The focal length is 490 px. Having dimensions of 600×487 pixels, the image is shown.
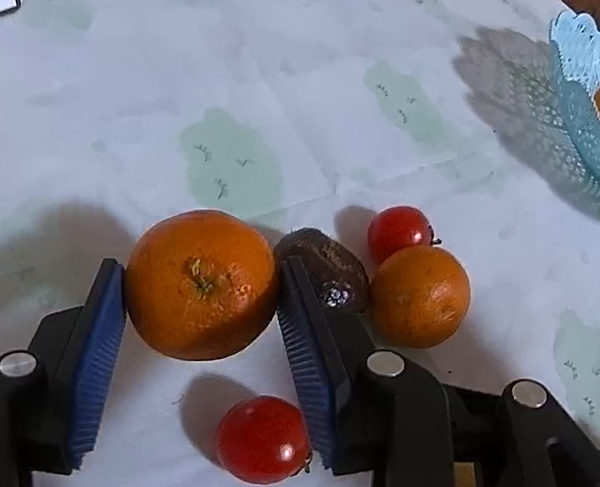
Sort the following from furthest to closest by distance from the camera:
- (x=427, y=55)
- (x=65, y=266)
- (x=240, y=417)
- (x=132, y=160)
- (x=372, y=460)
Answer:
(x=427, y=55) > (x=132, y=160) > (x=65, y=266) > (x=240, y=417) > (x=372, y=460)

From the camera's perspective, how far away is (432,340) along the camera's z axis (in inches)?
6.92

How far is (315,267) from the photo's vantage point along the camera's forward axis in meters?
0.17

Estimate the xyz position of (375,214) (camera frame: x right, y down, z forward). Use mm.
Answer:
(36, -13, 229)

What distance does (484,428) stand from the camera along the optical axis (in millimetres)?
79

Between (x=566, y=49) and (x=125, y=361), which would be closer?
(x=125, y=361)

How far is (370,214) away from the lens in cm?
22.8

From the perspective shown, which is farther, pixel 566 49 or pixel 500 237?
pixel 566 49

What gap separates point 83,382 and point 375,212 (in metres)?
0.17

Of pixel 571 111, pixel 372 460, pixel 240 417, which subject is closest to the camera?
pixel 372 460

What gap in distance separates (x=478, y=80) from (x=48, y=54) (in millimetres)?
287

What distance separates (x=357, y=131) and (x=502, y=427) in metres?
0.20

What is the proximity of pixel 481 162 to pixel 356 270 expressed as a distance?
0.14 metres

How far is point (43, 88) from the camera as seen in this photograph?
21.7 centimetres

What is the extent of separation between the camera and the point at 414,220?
8.01 inches

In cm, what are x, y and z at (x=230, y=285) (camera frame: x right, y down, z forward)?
(-1.5, 1.0, 10.9)

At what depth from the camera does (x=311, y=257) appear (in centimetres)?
17.0

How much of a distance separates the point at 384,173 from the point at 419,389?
0.18 meters

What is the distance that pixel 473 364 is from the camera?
198 mm

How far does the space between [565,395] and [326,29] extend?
0.871 ft

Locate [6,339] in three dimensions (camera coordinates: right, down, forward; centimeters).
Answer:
(-10.0, 3.9, 14.9)

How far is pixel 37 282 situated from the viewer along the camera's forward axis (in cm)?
16.5

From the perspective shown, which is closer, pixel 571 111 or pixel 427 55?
pixel 571 111
